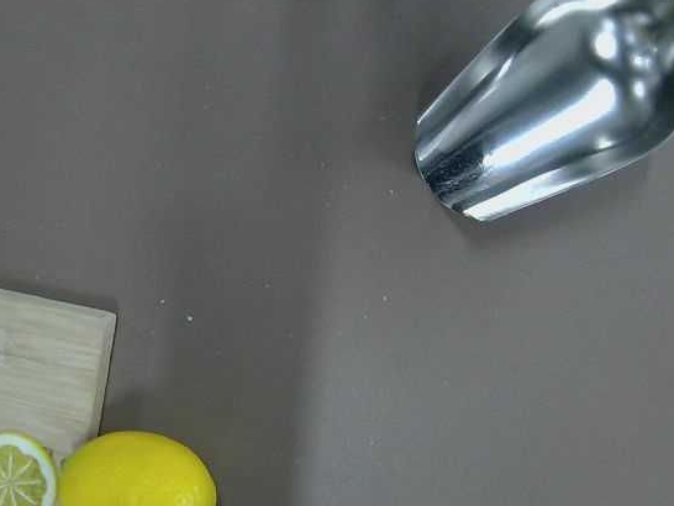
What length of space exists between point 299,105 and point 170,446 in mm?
208

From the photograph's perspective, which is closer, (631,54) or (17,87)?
(631,54)

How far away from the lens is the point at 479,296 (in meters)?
0.331

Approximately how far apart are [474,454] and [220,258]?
189 millimetres

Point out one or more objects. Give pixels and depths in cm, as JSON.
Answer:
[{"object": "metal scoop", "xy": [554, 94], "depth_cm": 29.9}]

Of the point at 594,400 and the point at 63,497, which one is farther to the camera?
the point at 594,400

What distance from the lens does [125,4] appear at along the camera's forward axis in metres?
0.340

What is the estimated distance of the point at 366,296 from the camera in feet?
1.101

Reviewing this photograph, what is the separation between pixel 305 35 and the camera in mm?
333

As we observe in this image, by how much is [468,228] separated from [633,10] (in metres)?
0.138

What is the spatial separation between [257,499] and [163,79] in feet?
0.849

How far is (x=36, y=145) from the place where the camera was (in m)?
0.348

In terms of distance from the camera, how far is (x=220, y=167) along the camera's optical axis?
0.340m

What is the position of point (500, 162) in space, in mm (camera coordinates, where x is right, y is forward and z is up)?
(89, 309, 49)

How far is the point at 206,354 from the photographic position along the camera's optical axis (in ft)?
1.131

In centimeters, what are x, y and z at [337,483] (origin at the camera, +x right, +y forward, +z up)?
(0.0, 34.1, -13.7)

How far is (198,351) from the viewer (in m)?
0.345

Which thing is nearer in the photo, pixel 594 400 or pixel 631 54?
pixel 631 54
